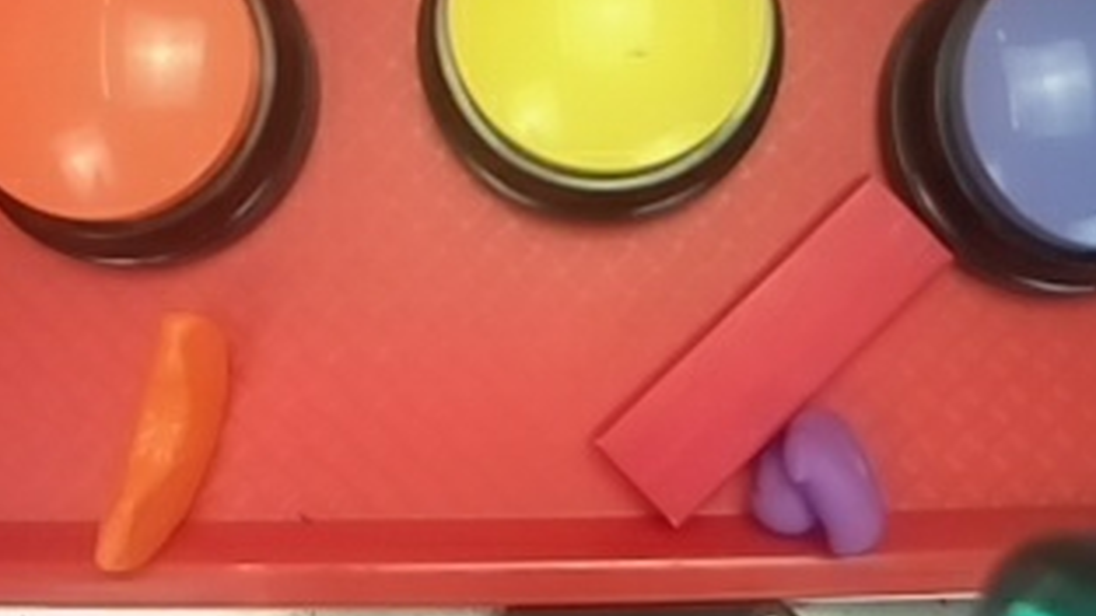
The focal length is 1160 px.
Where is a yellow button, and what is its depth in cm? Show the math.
Position in the image: (611, 29)
Edge pixels: (421, 38), (779, 38)
Size in the image = 779 - 421 = 358 px
Actual size: about 8.0 cm
Depth = focal length * actual size / size in the image = 1160 * 8.0 / 358 = 25.9 cm
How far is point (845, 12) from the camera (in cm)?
29.0
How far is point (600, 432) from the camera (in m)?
0.275
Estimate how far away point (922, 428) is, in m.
0.285
